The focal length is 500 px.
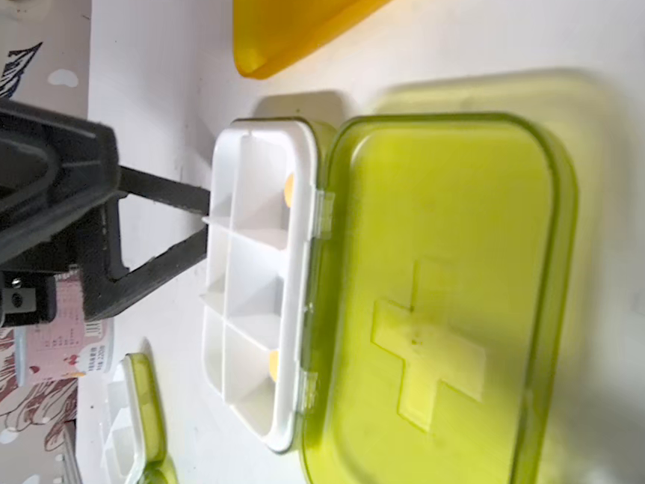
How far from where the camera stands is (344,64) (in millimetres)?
148

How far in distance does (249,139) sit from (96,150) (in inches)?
2.11

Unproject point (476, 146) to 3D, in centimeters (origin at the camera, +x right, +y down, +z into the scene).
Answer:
(3.2, -1.8, 10.3)

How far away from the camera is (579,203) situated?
8.9 cm

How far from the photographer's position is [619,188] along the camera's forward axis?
0.083m

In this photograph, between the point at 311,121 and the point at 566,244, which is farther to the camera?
the point at 311,121

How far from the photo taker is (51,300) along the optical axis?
0.718 ft

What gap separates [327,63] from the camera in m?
0.154

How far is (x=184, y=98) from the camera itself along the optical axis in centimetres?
26.3

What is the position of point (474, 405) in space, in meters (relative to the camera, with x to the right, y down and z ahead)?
(0.032, 0.032, 0.104)

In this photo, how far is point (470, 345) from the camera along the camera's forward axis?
0.345ft

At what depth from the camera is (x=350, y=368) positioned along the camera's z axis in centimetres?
14.0

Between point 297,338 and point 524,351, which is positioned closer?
point 524,351

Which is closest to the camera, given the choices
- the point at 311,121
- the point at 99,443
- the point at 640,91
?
the point at 640,91

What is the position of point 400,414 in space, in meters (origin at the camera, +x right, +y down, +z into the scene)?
(0.019, 0.040, 0.123)

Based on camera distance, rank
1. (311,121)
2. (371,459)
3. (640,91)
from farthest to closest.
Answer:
(311,121) > (371,459) > (640,91)

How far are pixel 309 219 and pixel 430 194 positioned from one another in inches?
1.55

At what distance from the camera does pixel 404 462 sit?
0.400 ft

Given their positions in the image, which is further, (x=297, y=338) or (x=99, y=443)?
(x=99, y=443)

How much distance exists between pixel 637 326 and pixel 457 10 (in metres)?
0.071

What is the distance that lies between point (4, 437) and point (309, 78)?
2.063 feet

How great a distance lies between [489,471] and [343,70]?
0.345 feet

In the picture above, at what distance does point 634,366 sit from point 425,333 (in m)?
0.044
